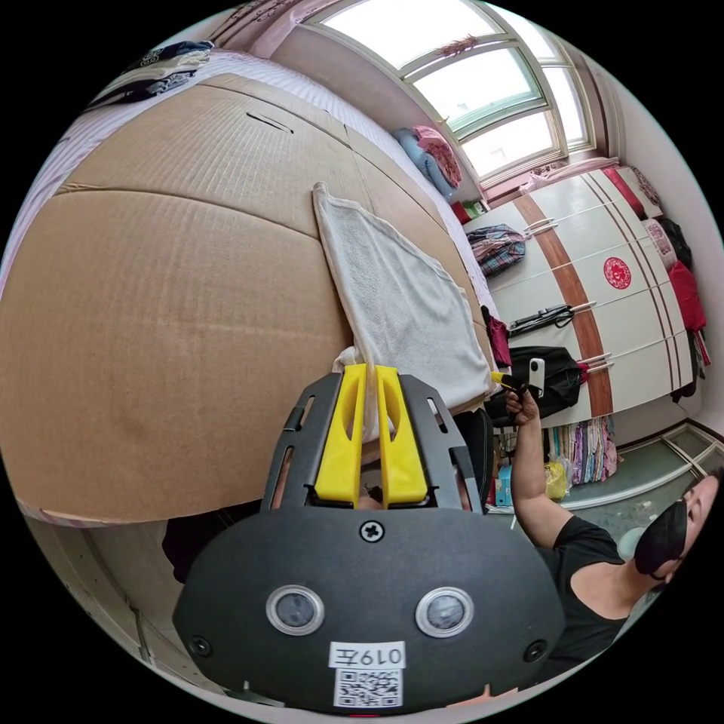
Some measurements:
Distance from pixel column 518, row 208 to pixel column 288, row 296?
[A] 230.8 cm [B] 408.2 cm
B
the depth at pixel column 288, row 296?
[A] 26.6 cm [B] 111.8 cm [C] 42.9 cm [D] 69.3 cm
A
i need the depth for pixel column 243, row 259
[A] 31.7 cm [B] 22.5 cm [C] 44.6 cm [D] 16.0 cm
B
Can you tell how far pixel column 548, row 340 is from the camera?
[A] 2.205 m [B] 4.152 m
A
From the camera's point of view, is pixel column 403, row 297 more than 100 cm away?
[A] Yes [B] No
B
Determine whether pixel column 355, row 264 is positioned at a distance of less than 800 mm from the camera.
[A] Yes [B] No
A
